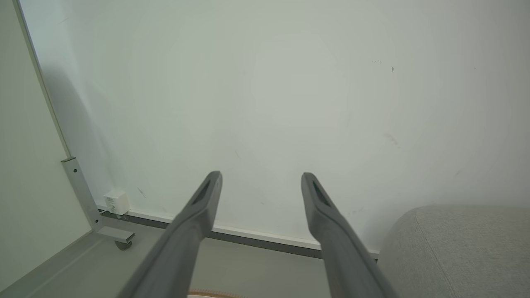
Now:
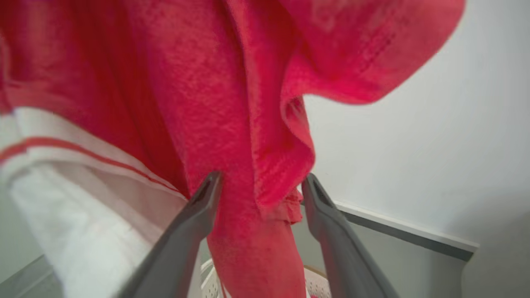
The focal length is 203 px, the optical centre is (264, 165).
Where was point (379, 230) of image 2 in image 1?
[295, 257]
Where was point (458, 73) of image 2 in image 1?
[320, 130]
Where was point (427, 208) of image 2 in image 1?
hidden
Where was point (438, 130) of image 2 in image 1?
[317, 170]
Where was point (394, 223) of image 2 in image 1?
[304, 248]
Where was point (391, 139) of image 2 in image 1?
[288, 178]
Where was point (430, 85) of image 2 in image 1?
[305, 139]
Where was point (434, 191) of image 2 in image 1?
hidden
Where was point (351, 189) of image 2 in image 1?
[267, 224]
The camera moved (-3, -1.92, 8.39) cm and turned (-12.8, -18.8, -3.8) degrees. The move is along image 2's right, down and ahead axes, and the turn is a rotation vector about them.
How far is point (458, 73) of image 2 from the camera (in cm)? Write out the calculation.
Same point in image 1: (320, 130)
Lens distortion: too large to triangulate
Depth by eye ≈ 34.2 cm
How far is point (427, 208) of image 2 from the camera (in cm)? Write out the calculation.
Same point in image 1: hidden, so can't triangulate
Depth by eye ≈ 51.1 cm
